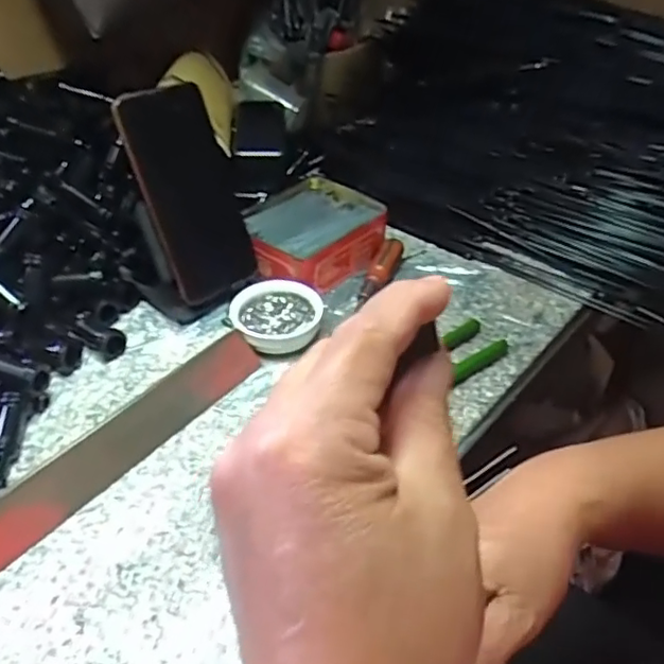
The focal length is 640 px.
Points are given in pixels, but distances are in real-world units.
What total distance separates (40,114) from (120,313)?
261 millimetres

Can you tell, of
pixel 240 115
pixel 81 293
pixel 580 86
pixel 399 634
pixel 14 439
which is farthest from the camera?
pixel 240 115

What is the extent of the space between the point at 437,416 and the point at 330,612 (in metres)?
0.07

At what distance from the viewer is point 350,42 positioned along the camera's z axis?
2.760 feet

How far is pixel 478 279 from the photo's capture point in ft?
1.95

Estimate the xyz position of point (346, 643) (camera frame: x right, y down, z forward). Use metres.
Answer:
(0.003, 0.065, 0.133)

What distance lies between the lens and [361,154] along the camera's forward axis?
2.378 ft

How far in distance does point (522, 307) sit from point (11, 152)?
1.692ft

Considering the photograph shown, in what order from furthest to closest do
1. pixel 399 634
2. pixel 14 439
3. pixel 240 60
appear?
pixel 240 60 > pixel 14 439 > pixel 399 634

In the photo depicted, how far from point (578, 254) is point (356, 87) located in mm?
400

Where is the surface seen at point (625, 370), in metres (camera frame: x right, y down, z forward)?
(0.498, 0.066, 1.084)

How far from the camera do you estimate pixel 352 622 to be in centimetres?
13.3

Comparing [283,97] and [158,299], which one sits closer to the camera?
[158,299]

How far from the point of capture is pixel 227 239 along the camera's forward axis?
563 millimetres

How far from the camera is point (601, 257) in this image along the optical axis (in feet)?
1.94

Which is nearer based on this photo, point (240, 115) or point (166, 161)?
point (166, 161)

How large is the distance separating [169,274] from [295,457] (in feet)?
1.37

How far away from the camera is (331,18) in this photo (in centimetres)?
81.9

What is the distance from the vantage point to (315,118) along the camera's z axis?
829 millimetres

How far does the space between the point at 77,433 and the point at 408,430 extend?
0.35 meters

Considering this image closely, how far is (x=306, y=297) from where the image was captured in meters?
0.54

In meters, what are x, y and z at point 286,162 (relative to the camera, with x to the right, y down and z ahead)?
(-0.056, -0.209, 0.786)

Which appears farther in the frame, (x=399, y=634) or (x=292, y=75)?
(x=292, y=75)
